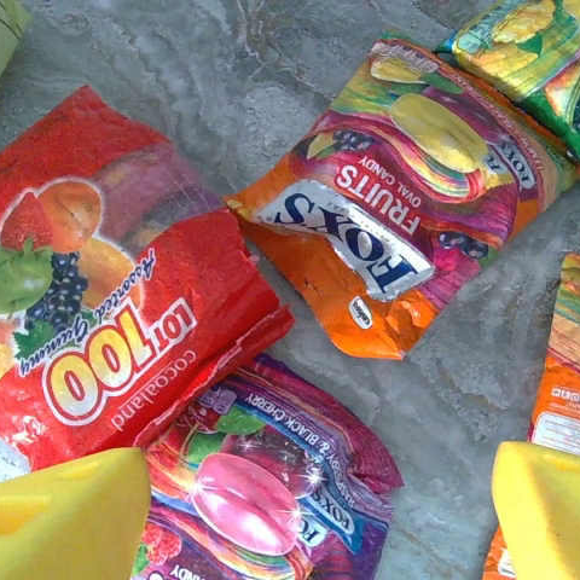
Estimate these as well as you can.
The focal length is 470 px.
answer left or right: which way must the red packet at (85, 302) move to be horizontally centred in the image?
right

The orange packet at (411, 181) to the right of the gripper? Write 1 for yes and 0 for no.
1

If the robot picked up the orange packet at (411, 181), which way would it have to carry it in the image to reach the red packet at (85, 302), down or up?
down

Looking at this image, if the gripper moves 10 cm forward, will the fingertips travel beyond the orange packet at (411, 181)? Write 1 for yes and 0 for no.
0

